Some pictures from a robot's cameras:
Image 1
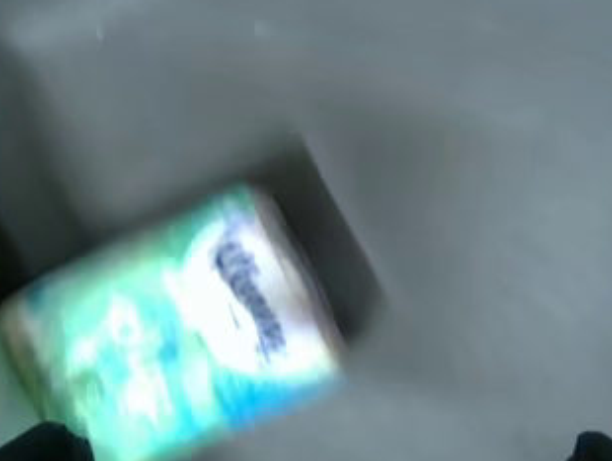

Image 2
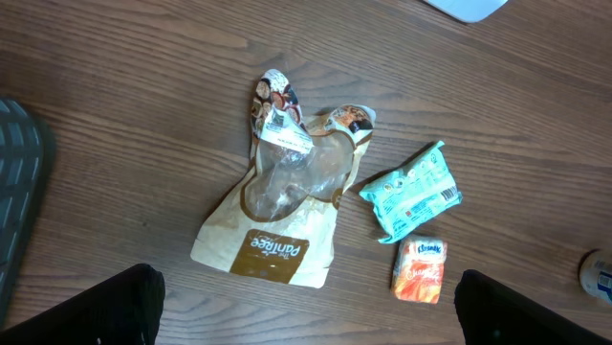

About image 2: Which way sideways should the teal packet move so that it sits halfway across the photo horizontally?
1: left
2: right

1

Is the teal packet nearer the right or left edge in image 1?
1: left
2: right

1

